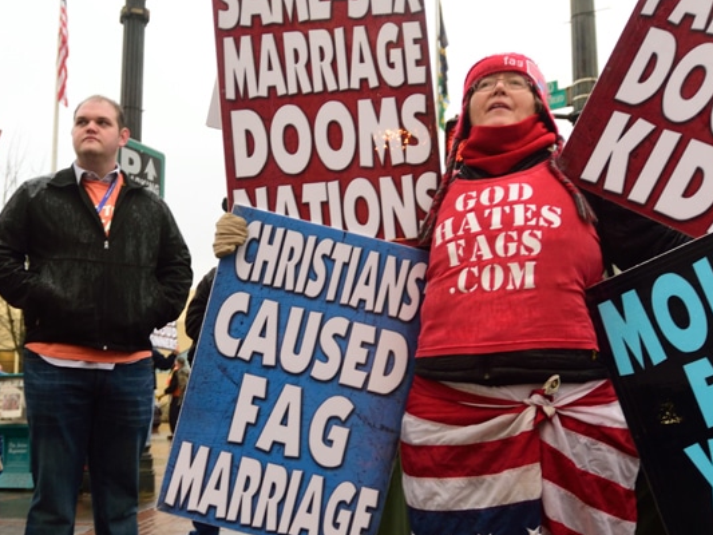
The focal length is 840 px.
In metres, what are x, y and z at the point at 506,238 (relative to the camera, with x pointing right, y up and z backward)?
(0.38, 0.07, -2.23)

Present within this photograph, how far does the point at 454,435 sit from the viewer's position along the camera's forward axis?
2.10 m

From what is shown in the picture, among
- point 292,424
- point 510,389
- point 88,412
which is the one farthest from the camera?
point 88,412

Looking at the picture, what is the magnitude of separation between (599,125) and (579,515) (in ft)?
3.57

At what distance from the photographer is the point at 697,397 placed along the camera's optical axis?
2.20 meters

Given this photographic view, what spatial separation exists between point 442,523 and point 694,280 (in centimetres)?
90

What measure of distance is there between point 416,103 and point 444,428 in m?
1.32

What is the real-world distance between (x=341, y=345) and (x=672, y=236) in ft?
3.29

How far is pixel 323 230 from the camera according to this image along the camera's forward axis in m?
2.77

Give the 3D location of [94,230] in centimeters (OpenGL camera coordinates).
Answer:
(-106, 15, -331)

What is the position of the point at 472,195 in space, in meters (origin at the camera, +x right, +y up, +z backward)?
(0.31, 0.19, -2.35)

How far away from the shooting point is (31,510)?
316 centimetres

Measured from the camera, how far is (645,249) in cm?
244

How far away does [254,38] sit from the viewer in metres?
3.07

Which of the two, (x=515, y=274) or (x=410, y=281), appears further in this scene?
(x=410, y=281)

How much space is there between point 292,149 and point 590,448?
1487 mm

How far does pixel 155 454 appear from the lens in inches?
621

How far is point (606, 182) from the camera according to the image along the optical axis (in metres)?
2.44

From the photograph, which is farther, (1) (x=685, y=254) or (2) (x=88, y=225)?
(2) (x=88, y=225)

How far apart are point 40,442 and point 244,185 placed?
1308 millimetres

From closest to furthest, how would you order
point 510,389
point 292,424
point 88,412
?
point 510,389 < point 292,424 < point 88,412

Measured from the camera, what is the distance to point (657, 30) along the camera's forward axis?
249 cm
